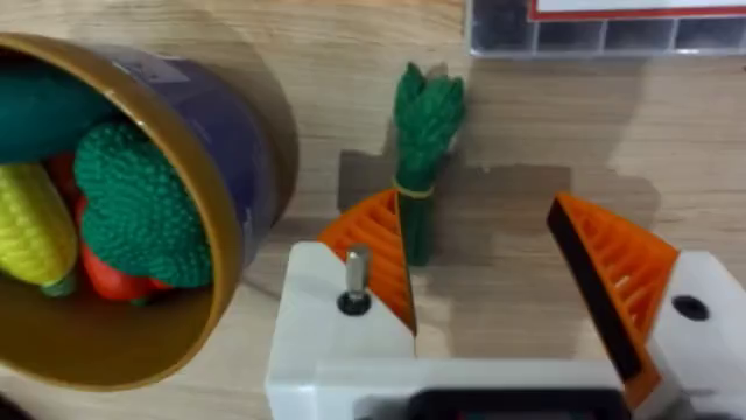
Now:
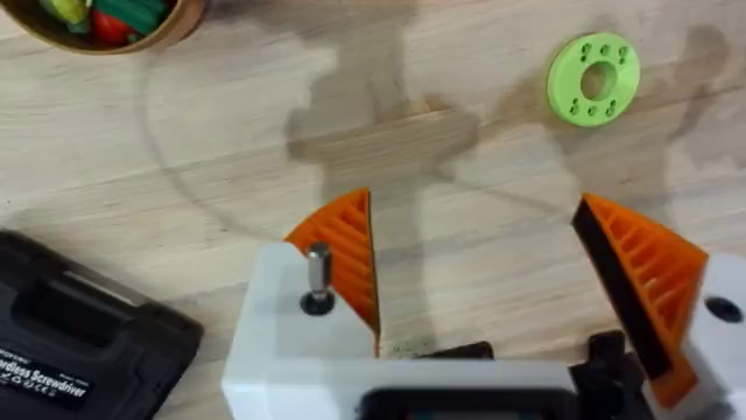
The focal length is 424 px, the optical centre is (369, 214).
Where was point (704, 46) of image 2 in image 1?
out of view
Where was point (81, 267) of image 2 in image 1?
out of view
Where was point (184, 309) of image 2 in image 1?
out of view
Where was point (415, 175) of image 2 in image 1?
out of view
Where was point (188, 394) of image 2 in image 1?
out of view
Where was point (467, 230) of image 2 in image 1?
out of view
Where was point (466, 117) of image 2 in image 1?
out of view
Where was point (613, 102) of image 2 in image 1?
out of view
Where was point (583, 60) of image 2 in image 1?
out of view
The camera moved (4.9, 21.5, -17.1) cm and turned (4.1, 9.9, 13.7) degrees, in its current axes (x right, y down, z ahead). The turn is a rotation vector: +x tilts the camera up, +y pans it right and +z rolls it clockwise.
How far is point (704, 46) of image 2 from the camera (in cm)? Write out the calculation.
Match in image 1: out of view, so can't triangulate
Depth ≈ 45.5 cm
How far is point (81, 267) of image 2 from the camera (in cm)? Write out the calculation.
Match in image 1: out of view, so can't triangulate
Depth ≈ 42.3 cm
